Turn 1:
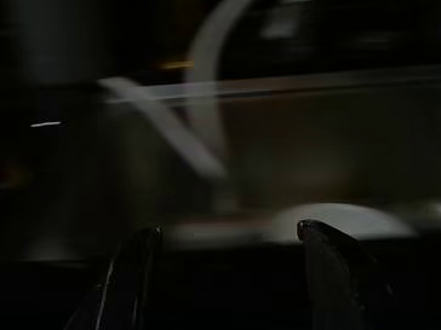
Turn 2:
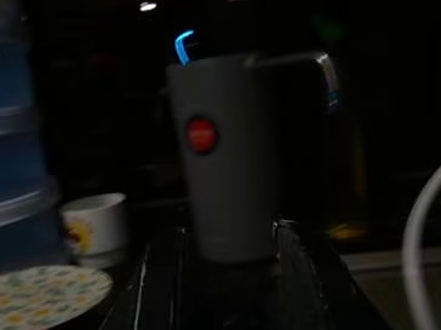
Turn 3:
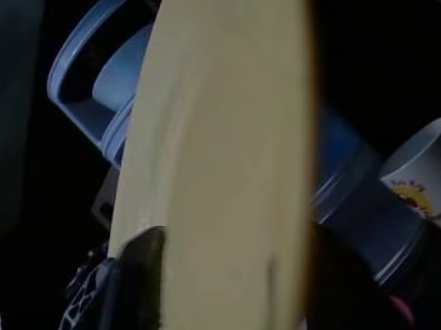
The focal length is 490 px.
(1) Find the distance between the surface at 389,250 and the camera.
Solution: 496 mm
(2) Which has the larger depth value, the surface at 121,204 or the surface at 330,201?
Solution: The surface at 330,201
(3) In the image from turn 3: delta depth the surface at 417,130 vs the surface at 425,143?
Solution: 73 mm
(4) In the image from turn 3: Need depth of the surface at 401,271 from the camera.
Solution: 487 mm
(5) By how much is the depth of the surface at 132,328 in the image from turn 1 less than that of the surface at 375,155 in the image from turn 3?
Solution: 467 mm
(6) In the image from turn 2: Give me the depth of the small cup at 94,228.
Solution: 604 mm
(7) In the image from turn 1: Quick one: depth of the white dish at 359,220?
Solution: 600 mm
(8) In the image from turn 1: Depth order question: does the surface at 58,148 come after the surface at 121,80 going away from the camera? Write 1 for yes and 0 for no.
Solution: 0
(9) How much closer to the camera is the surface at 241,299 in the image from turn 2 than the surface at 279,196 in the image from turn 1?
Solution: 167 mm
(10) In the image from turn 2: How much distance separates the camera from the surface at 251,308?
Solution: 467 mm
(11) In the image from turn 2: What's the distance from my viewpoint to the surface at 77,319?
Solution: 478 mm
